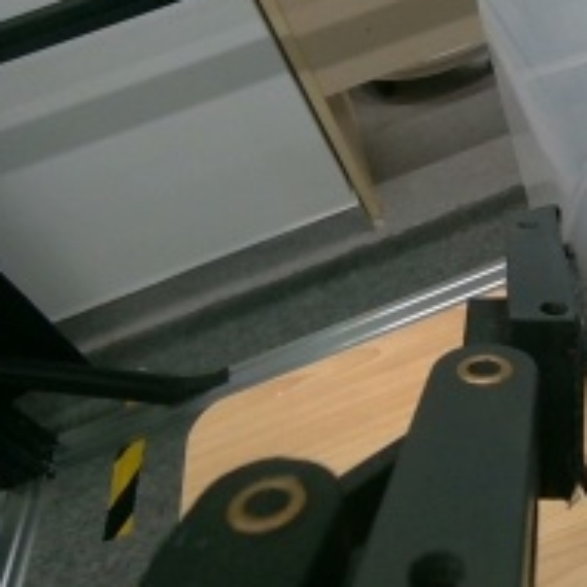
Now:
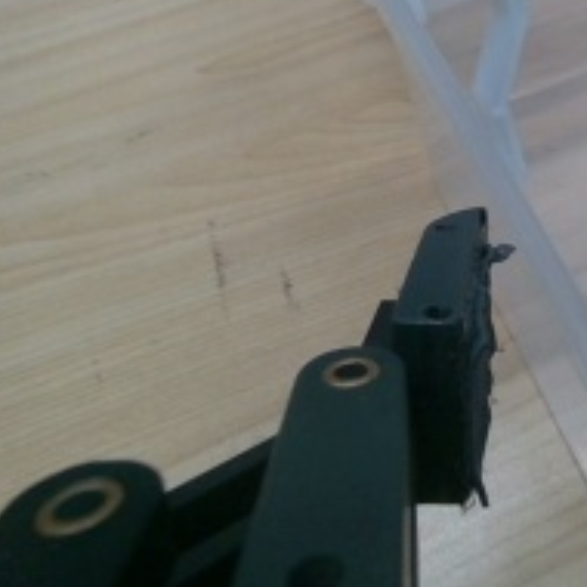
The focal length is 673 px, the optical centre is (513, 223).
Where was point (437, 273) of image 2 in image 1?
on the gripper
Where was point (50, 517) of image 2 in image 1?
on the gripper
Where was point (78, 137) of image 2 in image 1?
out of view
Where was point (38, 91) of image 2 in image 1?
out of view
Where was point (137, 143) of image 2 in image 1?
out of view
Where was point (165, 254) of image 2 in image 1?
out of view
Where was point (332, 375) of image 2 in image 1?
on the gripper
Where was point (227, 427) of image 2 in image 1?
out of view
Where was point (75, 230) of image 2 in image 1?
out of view
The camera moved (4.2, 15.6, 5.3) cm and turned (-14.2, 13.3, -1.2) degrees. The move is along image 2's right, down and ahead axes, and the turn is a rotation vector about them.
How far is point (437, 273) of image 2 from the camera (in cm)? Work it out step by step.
Same point in image 1: it moves with the camera, so can't triangulate
Depth by eye ~ 8.7 cm
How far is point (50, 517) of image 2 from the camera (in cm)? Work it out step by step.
Same point in image 1: it moves with the camera, so can't triangulate
Depth by eye ~ 5.5 cm
